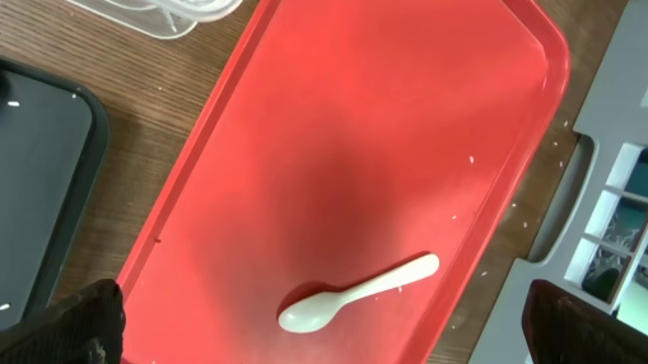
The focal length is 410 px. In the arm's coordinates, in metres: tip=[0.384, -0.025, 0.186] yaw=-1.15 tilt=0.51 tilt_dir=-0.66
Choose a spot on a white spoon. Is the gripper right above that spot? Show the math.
White spoon: pixel (358, 295)
Spot straight below the gripper: (192, 148)
Error right in the image ≈ 0.130 m
Error up in the image ≈ -0.143 m
Image right, in the arm's axes = (cos(yaw), sin(yaw)) = (cos(-1.15), sin(-1.15)) = (0.408, -0.913)
Image up, in the arm's axes = (-sin(yaw), cos(yaw)) = (0.913, 0.408)
Move = error right × image right + error up × image up = 0.130 × (0.408, -0.913) + (-0.143) × (0.913, 0.408) = (-0.078, -0.177) m
Target = tip + move = (0.384, -0.025) + (-0.078, -0.177) = (0.306, -0.202) m
Length of the move = √((-0.078)² + (-0.177)²) = 0.193 m
Lined up (within 0.02 m)? 0.193 ≥ 0.02, so no
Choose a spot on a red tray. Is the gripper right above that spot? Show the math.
Red tray: pixel (364, 92)
Spot straight below the gripper: (192, 148)
Error right in the image ≈ 0.130 m
Error up in the image ≈ 0.032 m
Image right, in the arm's axes = (cos(yaw), sin(yaw)) = (cos(-1.15), sin(-1.15)) = (0.408, -0.913)
Image up, in the arm's axes = (-sin(yaw), cos(yaw)) = (0.913, 0.408)
Move = error right × image right + error up × image up = 0.130 × (0.408, -0.913) + 0.032 × (0.913, 0.408) = (0.082, -0.106) m
Target = tip + move = (0.384, -0.025) + (0.082, -0.106) = (0.466, -0.131) m
Length of the move = √(0.082² + (-0.106)²) = 0.134 m
Lined up (within 0.02 m)? 0.134 ≥ 0.02, so no
